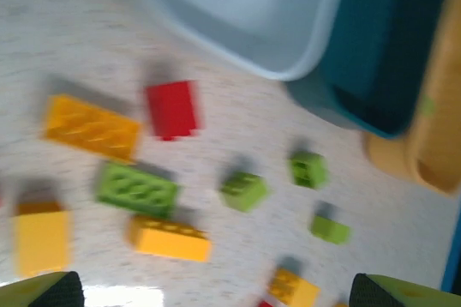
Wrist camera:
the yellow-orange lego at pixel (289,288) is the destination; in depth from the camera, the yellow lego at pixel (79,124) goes farther
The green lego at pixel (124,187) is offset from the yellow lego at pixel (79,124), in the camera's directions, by 22 millimeters right, 44 millimeters down and 33 millimeters forward.
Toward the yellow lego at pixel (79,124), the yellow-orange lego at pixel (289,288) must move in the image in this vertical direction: up.
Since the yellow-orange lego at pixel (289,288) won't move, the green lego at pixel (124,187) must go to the right in the image to meet it.
